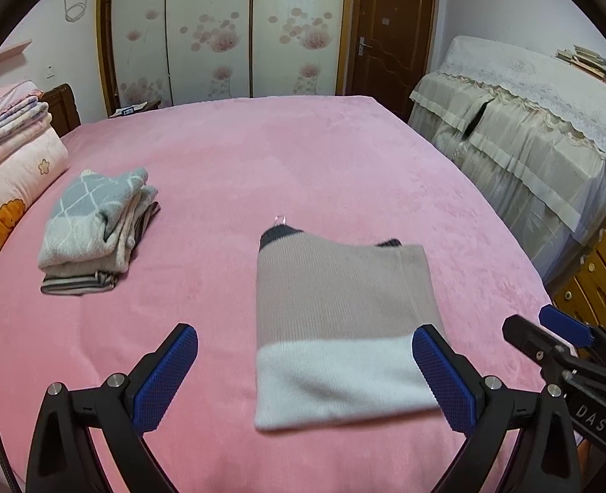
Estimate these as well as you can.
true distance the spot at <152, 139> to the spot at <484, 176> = 1.512 meters
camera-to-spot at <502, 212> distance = 0.945 meters
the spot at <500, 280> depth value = 0.372 meters
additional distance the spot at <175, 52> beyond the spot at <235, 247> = 1.040 meters
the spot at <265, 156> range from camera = 0.666 meters
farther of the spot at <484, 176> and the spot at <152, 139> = the spot at <484, 176>
